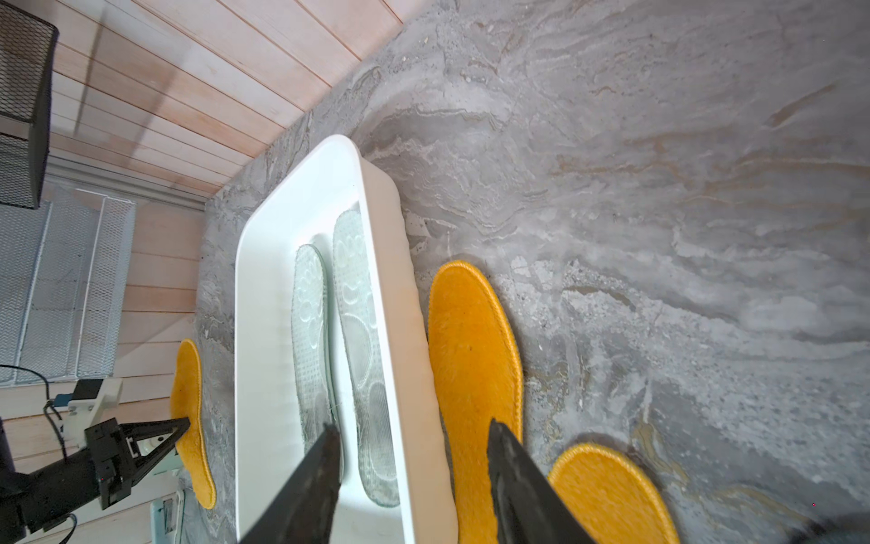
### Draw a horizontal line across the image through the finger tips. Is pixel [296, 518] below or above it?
below

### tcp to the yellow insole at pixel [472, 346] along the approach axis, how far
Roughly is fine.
12 centimetres

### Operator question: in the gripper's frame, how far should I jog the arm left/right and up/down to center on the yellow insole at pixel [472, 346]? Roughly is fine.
right: 4 centimetres and down: 7 centimetres

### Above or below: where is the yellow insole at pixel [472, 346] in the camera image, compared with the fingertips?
above

